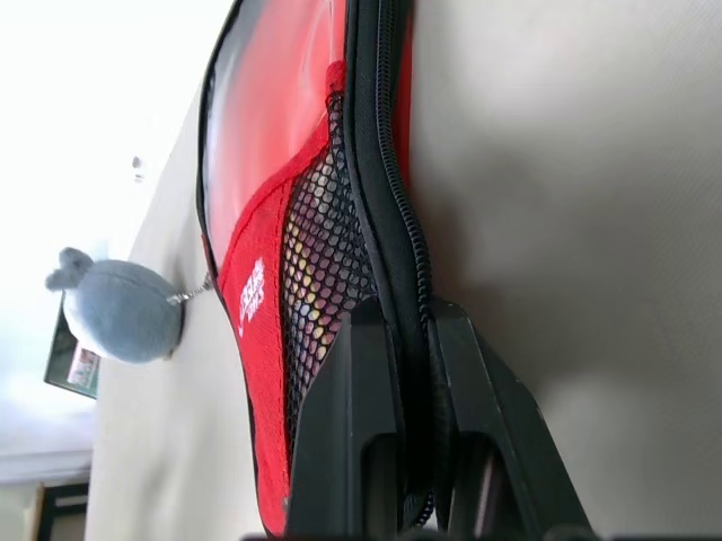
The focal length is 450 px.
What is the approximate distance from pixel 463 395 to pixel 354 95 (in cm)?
7.8

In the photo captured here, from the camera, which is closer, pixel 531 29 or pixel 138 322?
pixel 531 29

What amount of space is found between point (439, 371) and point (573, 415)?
0.037m

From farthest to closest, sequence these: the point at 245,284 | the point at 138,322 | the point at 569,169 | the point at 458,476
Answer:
the point at 138,322 → the point at 245,284 → the point at 569,169 → the point at 458,476

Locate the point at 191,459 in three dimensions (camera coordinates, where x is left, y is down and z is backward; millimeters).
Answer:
(112, 129, -301)

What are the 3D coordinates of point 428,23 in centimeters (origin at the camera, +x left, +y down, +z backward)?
(-2.3, -7.8, -14.0)

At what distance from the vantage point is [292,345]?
0.121m

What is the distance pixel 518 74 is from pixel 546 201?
0.035 m

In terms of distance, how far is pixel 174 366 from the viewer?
375 millimetres

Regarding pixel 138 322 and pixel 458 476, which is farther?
pixel 138 322

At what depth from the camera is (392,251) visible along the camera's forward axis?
0.282 ft

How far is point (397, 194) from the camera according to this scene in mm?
96

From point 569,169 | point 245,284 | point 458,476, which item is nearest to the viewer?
point 458,476

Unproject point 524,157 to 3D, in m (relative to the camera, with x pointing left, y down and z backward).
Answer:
(-0.040, -0.027, -0.104)

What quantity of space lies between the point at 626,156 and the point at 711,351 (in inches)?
1.54

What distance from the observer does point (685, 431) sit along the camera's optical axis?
2.99 inches

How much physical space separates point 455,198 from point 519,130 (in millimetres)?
24

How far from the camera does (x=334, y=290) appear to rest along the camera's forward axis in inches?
4.21

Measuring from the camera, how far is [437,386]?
2.70 inches

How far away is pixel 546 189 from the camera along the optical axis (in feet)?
0.323

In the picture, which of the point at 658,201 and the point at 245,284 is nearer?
the point at 658,201

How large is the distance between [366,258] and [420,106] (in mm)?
66

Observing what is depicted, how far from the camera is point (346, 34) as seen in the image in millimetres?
121
